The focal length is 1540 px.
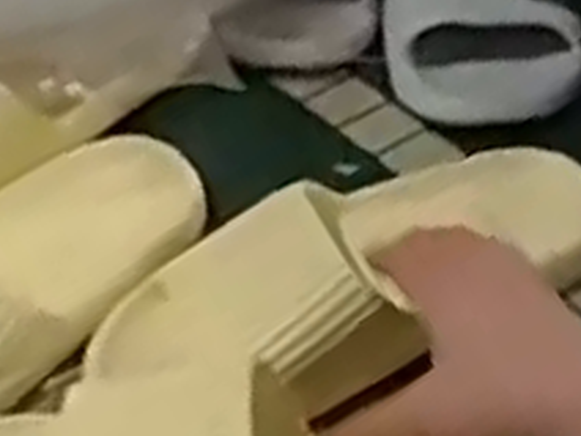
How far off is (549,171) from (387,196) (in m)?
0.081

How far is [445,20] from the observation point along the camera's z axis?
850 millimetres

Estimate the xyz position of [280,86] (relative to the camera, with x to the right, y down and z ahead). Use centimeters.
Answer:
(-0.5, -7.5, 87.5)

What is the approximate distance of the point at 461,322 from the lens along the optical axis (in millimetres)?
588

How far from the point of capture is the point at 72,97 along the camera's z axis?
759 mm

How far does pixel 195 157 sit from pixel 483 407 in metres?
0.289

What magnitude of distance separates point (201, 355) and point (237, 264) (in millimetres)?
68

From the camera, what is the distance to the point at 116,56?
30.42 inches

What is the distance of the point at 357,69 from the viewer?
0.885 m

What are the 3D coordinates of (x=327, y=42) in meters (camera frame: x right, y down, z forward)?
(0.021, -0.100, 0.870)

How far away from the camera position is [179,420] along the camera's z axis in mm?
592

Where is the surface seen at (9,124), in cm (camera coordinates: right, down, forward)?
(-14.1, -4.7, 78.0)

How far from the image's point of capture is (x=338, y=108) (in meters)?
0.859

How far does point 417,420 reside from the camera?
592 mm

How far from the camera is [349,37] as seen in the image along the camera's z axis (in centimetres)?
88.2
